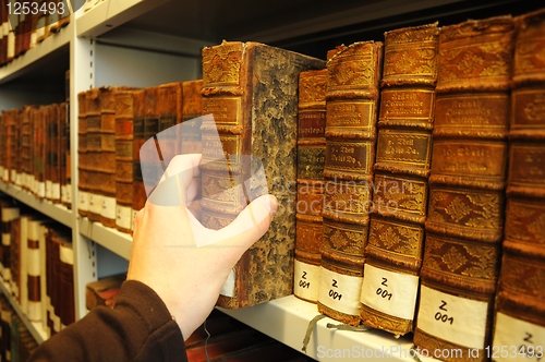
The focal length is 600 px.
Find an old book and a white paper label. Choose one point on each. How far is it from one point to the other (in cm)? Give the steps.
Old book: pixel (400, 179), depth ≈ 41.7 cm
White paper label: pixel (452, 317), depth ≈ 39.4 cm
Offset across the image ≈ 9.6 cm
Depth offset = 41.7 - 39.4 = 2.3 cm
Distance = √(offset across the image² + depth offset²) = √(9.6² + 2.3²) = 9.9 cm
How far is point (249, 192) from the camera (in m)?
0.465
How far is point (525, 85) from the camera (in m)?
0.358
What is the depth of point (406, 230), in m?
0.416
